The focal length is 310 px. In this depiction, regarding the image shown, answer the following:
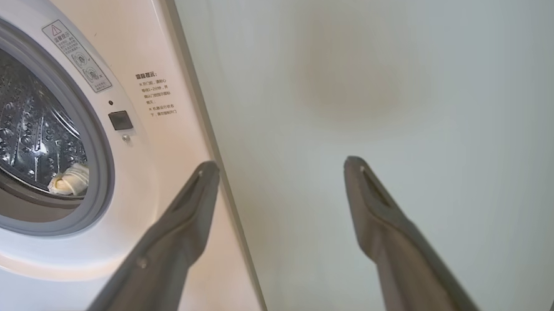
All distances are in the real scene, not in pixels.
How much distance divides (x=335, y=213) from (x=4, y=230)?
0.52 m

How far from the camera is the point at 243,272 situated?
0.44 m

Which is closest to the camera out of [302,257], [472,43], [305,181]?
[472,43]

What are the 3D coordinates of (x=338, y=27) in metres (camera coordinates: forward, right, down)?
(0.256, 0.054, -0.112)

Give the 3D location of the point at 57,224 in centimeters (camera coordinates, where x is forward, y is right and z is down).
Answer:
(46.1, -32.7, 10.2)

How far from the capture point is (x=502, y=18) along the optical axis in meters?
0.24

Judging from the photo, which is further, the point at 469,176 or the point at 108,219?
the point at 108,219

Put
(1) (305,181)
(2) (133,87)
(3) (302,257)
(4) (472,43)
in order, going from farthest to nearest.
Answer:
(3) (302,257) → (1) (305,181) → (2) (133,87) → (4) (472,43)

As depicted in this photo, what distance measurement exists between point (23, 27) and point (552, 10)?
0.50 meters

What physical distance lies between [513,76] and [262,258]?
35.5 cm

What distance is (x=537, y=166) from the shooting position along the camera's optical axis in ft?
1.04

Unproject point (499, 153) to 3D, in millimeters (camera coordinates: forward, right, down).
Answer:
(312, 233, -1)

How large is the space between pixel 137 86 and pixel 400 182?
0.30m

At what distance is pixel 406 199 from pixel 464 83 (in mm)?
143

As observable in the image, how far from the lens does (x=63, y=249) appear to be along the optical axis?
0.49 meters

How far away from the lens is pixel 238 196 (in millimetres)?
367

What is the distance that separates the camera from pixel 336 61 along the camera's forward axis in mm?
273

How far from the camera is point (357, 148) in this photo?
1.052ft

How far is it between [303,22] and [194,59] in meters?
0.11

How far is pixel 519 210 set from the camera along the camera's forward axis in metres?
0.35

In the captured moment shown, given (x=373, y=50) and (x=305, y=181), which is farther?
(x=305, y=181)

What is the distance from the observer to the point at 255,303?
48.1 centimetres

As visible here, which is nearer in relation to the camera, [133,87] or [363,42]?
[363,42]
